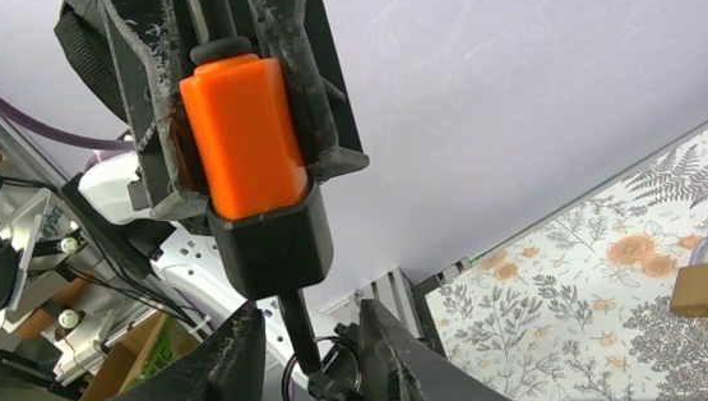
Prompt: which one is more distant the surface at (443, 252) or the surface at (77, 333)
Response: The surface at (77, 333).

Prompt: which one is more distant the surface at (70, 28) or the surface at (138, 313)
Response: The surface at (138, 313).

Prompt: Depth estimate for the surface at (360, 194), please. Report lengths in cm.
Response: 78.3 centimeters.

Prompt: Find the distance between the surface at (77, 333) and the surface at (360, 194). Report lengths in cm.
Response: 93.8 centimeters.

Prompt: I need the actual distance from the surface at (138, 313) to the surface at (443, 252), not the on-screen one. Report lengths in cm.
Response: 84.5 centimeters.

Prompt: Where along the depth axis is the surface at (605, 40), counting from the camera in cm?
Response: 72.2 centimeters.

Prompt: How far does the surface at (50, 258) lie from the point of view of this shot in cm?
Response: 74.2 centimeters.

